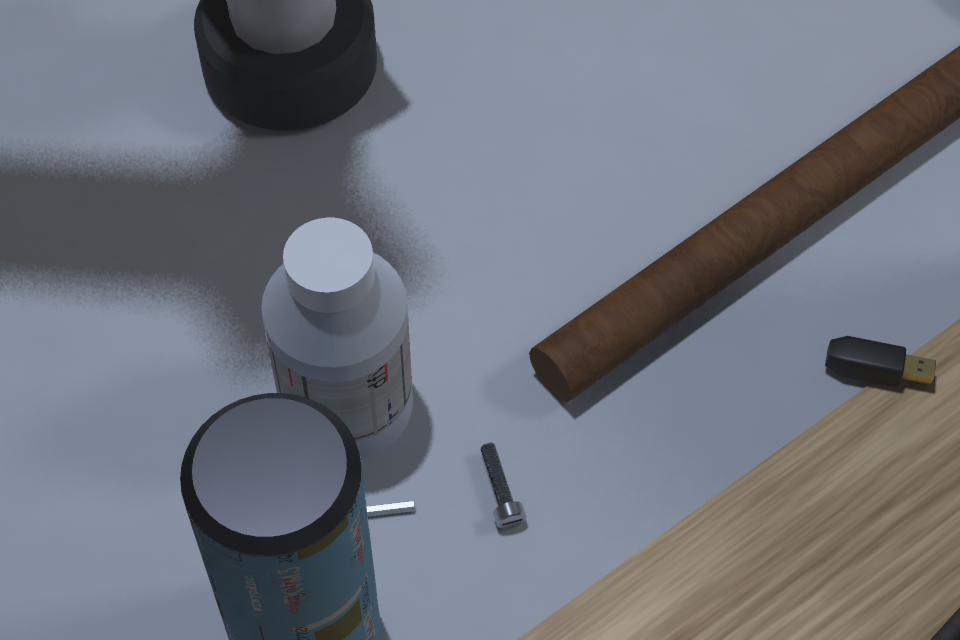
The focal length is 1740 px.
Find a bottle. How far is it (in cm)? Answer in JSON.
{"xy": [341, 331], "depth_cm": 59.0}
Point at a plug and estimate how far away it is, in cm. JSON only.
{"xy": [877, 362], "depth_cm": 66.4}
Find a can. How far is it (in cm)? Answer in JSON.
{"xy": [282, 521], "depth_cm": 49.7}
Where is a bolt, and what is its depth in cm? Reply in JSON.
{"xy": [506, 505], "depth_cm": 63.5}
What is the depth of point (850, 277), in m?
0.701
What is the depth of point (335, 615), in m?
0.549
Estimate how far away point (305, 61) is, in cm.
71.2
